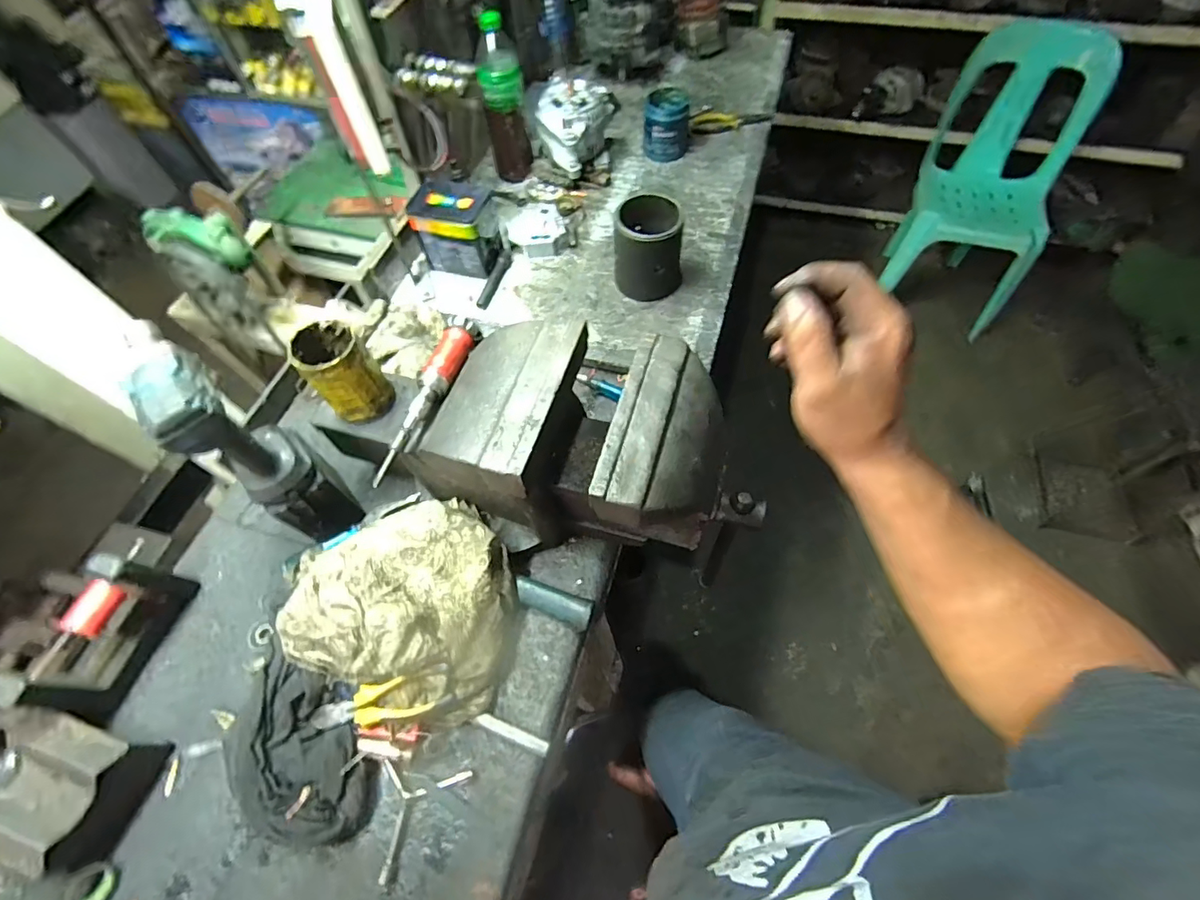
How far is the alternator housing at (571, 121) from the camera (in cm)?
100.8
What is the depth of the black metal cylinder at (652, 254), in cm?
85.2
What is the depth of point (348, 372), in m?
0.579
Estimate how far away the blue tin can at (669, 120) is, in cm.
105.8
